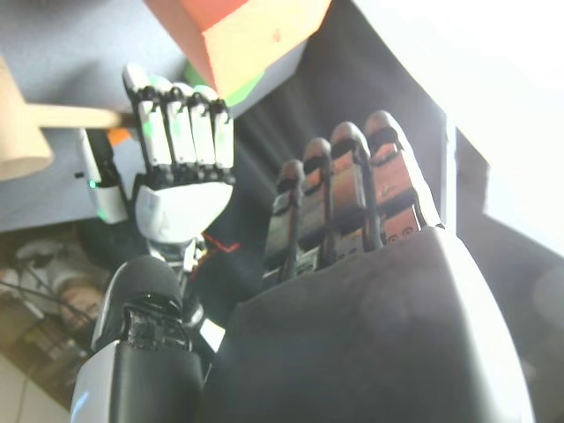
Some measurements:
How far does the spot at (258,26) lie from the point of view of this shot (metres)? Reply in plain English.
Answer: From the viewpoint of this photo, the spot at (258,26) is 0.168 m away.
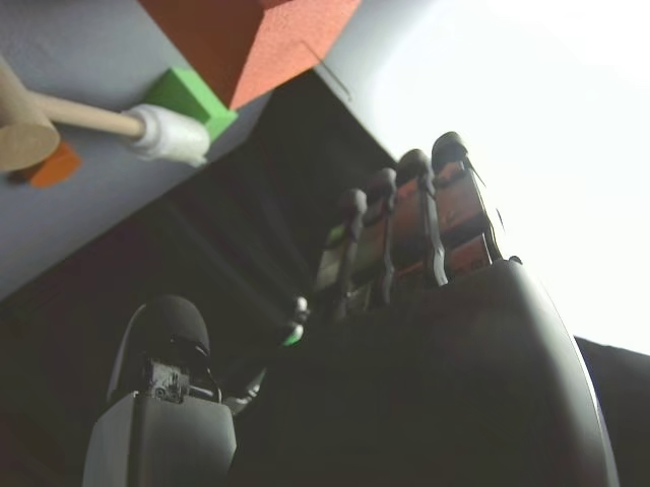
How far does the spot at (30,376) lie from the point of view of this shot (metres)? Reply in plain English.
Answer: From the viewpoint of this photo, the spot at (30,376) is 0.635 m away.
